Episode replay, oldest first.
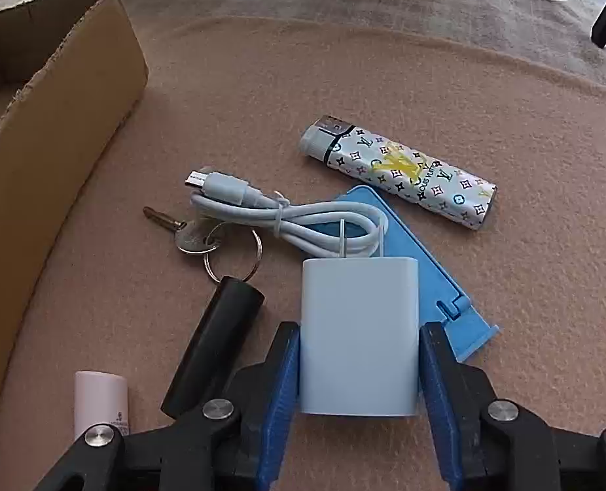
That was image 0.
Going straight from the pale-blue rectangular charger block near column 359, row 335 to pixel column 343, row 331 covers 5 mm.
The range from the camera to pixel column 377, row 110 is 180 mm.
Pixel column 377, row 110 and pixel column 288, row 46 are 73 mm apart.
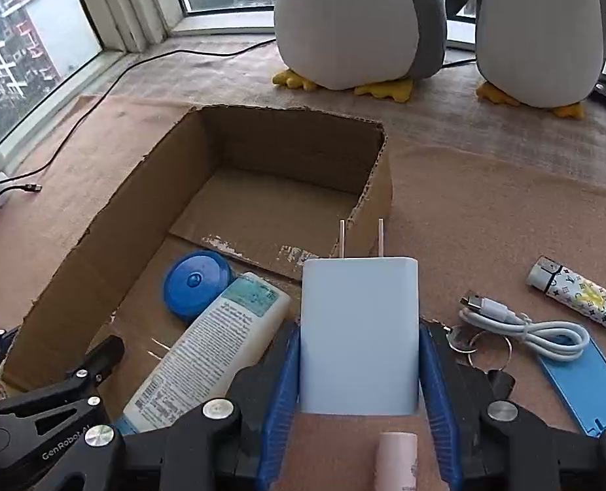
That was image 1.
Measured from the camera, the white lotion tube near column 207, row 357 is 205 mm away.
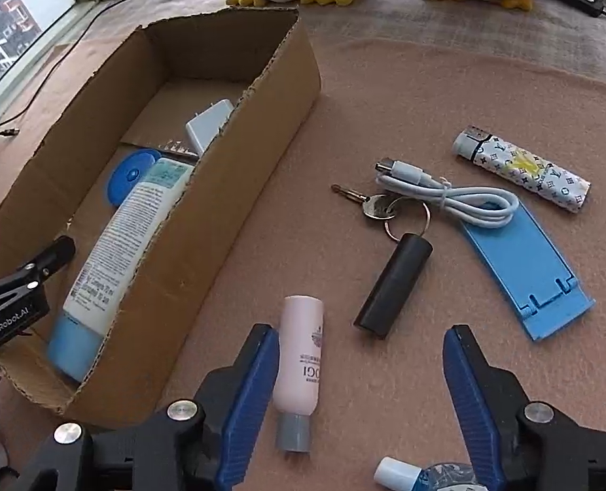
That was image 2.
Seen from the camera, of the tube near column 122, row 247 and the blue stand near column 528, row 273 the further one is the tube.
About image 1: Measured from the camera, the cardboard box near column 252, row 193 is 310 mm away.
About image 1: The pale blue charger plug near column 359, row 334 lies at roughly 106 mm from the camera.
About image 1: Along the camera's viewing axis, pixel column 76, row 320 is 248 mm out.
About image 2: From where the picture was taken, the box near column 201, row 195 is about 184 mm away.
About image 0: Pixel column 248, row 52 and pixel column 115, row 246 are 130 mm apart.
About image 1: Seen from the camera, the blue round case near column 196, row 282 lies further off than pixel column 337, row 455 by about 66 mm.
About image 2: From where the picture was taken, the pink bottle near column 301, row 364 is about 171 mm away.
